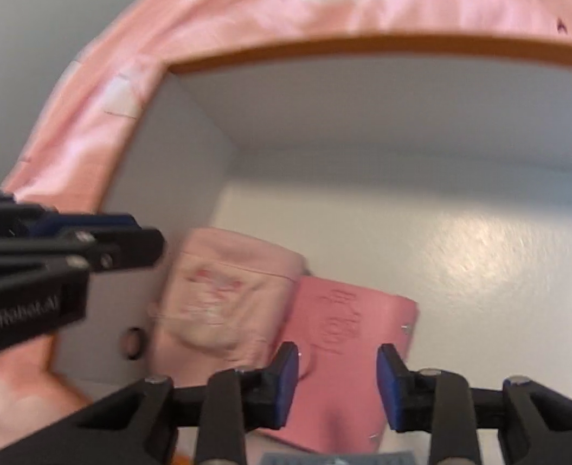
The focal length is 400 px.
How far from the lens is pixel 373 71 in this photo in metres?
0.208

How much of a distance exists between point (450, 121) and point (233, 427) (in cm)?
21.2

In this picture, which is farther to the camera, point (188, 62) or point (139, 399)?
point (188, 62)

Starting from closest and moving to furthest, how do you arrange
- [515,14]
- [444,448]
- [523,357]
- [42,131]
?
1. [444,448]
2. [523,357]
3. [515,14]
4. [42,131]

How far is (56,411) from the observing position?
0.223m

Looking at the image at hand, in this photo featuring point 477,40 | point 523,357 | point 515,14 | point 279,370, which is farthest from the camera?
point 515,14

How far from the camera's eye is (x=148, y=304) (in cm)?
27.1

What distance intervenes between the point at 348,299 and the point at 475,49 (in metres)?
0.155

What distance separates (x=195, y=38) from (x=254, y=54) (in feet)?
0.811

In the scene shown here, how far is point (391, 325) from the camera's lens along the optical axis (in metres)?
0.225

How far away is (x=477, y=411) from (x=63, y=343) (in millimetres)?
220

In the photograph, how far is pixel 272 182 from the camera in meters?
0.316

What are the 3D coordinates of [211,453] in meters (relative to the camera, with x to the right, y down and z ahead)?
(-0.013, 0.037, 0.061)

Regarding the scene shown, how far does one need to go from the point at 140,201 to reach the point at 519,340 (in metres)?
0.250

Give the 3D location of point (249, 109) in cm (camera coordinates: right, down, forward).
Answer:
(-2.7, -8.6, 27.7)

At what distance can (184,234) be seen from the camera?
0.298 meters

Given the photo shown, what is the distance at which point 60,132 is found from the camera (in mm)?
510

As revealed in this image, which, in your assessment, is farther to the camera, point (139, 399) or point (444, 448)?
point (139, 399)

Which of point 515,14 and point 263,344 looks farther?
point 515,14

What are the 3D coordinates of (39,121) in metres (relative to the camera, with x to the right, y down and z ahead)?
(-0.885, -0.400, 1.218)

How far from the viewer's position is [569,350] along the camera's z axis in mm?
183

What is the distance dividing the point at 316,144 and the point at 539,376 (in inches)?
8.54

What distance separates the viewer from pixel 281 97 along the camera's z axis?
0.839 feet
